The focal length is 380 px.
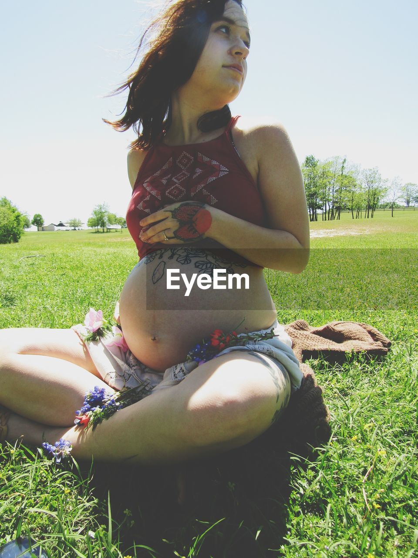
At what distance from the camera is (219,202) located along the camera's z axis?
1.78 m

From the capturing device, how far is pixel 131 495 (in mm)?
1385

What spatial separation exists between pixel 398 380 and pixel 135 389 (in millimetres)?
1536

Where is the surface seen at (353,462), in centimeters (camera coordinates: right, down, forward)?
(57, 73, 150)

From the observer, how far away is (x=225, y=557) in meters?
1.12

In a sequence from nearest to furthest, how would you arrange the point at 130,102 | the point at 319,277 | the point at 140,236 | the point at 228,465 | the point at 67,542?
the point at 67,542 < the point at 228,465 < the point at 140,236 < the point at 130,102 < the point at 319,277

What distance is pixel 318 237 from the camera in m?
22.4

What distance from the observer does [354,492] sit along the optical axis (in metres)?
1.37

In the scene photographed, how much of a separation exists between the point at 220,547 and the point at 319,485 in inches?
17.6

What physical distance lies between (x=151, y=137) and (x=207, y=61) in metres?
0.53

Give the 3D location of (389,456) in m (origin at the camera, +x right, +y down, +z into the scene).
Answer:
(0.74, 0.73, 1.55)

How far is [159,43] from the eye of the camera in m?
2.01

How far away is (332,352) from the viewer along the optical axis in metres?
2.54

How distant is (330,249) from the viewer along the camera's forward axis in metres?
12.9

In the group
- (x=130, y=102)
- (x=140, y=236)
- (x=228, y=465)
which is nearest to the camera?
(x=228, y=465)

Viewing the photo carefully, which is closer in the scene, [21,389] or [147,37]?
[21,389]

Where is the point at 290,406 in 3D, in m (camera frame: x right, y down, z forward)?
(0.37, 0.58, 1.72)

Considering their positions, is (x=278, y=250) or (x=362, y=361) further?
(x=362, y=361)

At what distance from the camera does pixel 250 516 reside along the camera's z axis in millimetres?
1287

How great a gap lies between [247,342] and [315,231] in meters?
29.3

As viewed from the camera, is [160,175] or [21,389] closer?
[21,389]

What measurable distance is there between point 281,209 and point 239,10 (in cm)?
104

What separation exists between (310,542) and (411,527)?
339 mm
